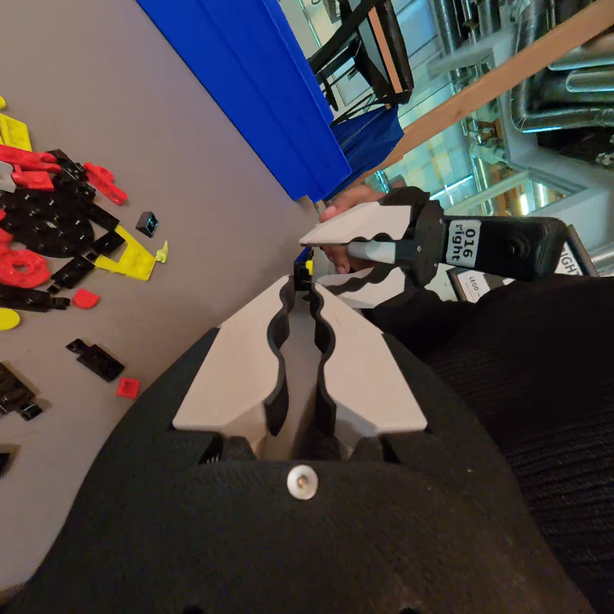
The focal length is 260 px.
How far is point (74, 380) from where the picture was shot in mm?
104

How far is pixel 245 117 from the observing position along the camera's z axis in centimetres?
32.5

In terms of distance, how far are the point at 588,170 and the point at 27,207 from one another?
13.178ft

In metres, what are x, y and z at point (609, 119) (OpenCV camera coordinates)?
(2.520, -1.563, 2.147)

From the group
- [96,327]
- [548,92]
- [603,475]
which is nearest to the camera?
[96,327]

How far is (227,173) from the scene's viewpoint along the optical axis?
0.894 ft

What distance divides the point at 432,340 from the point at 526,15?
422.1cm

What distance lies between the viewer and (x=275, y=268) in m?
0.283

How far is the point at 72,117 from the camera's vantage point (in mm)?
146

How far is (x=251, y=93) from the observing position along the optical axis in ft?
0.998

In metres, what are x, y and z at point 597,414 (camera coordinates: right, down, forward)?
(0.190, 0.070, 0.169)

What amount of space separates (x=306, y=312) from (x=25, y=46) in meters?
0.270

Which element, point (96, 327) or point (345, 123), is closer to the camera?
point (96, 327)

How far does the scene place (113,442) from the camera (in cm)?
6.1

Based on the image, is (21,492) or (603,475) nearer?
(21,492)

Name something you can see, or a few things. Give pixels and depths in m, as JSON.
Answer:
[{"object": "blue bin", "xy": [265, 83], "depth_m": 0.295}, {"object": "small black plate assembly", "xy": [302, 271], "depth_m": 0.136}]

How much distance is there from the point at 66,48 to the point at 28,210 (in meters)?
0.134

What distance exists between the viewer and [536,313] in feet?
0.830
